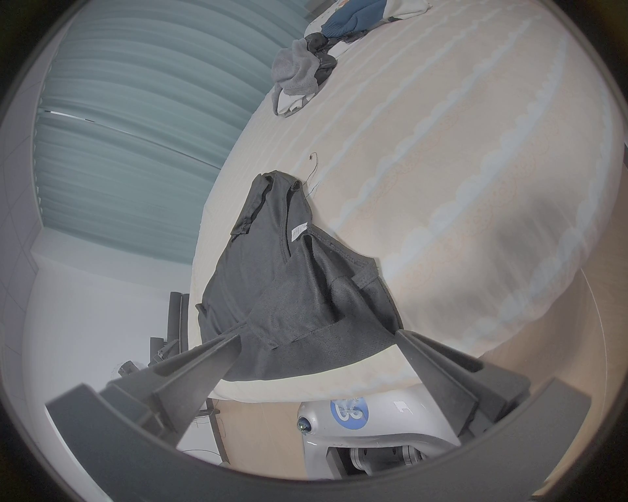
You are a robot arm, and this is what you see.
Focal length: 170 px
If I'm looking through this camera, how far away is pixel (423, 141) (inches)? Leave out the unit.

4.7

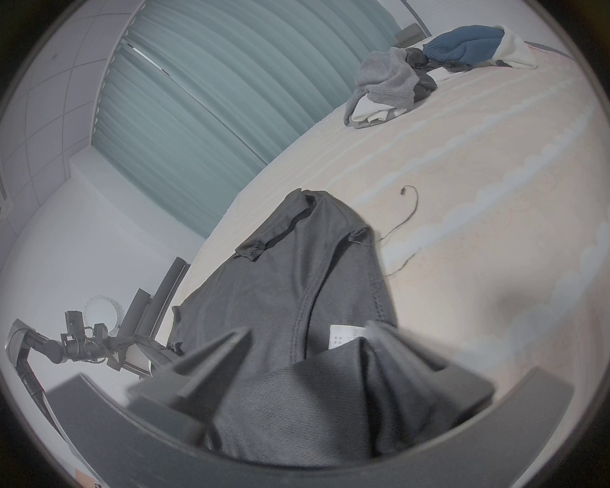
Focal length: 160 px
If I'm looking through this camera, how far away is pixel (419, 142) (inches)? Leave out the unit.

5.7

